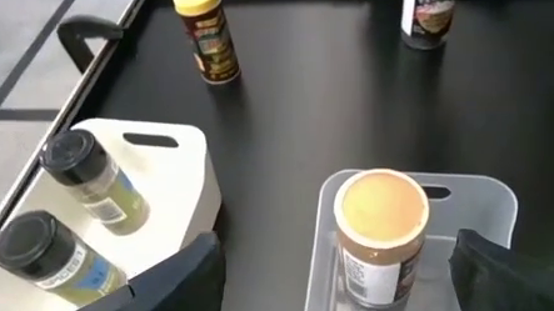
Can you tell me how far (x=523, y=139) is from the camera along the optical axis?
404 mm

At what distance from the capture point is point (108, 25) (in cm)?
58.4

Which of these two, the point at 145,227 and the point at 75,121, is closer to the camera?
the point at 145,227

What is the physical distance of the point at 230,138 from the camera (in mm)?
471

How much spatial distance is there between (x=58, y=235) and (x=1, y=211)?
0.644 feet

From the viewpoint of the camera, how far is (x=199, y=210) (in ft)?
1.16

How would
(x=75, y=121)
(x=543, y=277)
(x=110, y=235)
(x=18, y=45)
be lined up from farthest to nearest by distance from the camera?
(x=18, y=45), (x=75, y=121), (x=110, y=235), (x=543, y=277)

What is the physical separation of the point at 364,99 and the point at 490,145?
0.485 ft

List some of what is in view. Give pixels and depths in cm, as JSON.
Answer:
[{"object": "tan-lidded spice jar", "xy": [382, 237], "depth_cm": 23.5}]

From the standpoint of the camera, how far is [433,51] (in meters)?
0.51

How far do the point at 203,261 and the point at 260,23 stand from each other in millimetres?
562

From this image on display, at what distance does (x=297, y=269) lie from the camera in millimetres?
358

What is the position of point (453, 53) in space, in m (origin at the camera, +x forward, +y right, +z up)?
(0.501, 0.221, 0.128)

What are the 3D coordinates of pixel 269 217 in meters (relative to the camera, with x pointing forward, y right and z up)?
(0.396, -0.007, -0.062)

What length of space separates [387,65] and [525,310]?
18.33 inches

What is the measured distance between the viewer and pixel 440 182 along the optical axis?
0.985 feet

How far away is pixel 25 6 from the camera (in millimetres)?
2681

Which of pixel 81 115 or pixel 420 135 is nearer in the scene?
pixel 420 135
